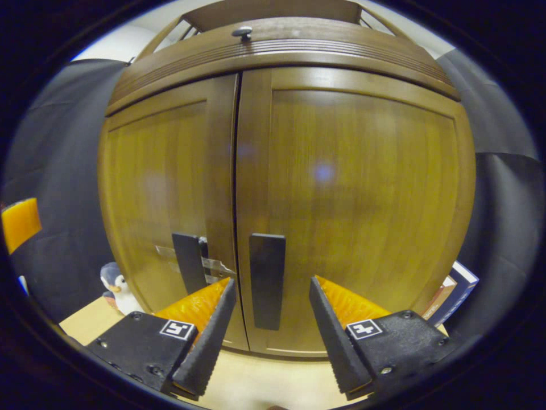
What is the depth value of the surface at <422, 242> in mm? 167
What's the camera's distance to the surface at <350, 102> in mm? 145
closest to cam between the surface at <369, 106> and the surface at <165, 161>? surface at <369, 106>
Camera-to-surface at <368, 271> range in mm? 187
